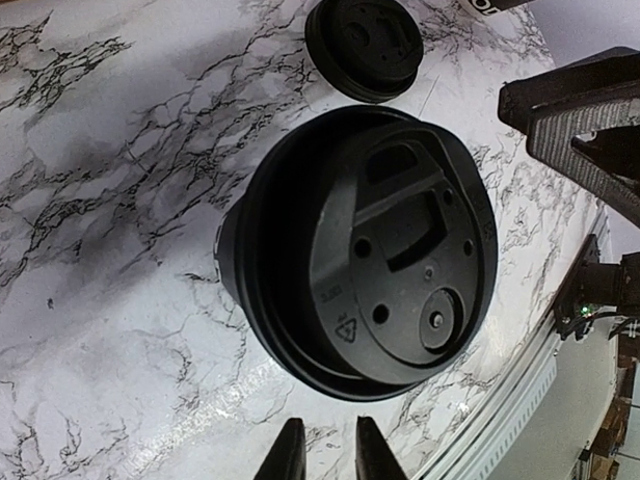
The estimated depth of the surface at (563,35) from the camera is 409 mm.
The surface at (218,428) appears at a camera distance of 178 mm.
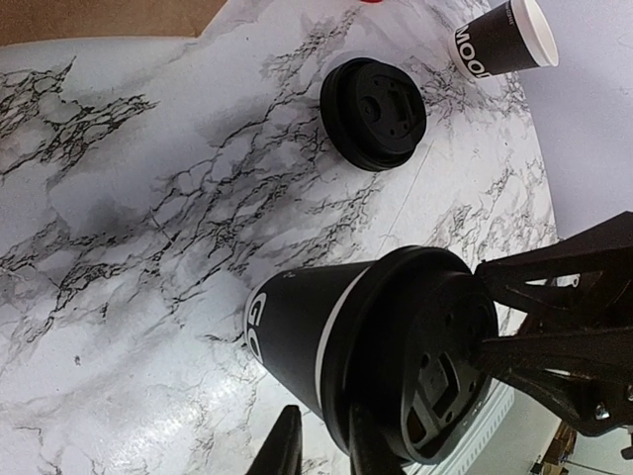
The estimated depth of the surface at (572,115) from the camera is 441 mm.
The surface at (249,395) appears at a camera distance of 191 mm.
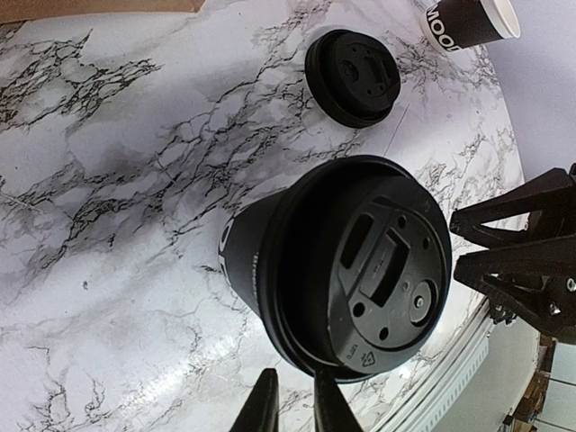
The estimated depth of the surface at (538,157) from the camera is 461 mm.
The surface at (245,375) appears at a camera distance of 199 mm.
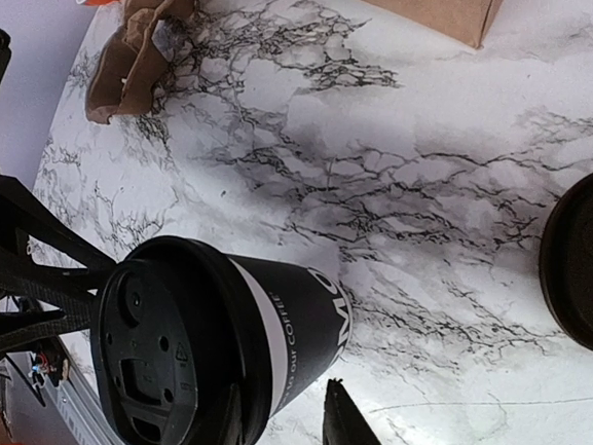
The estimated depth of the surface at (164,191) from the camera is 294 mm.
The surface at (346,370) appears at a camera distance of 195 mm.
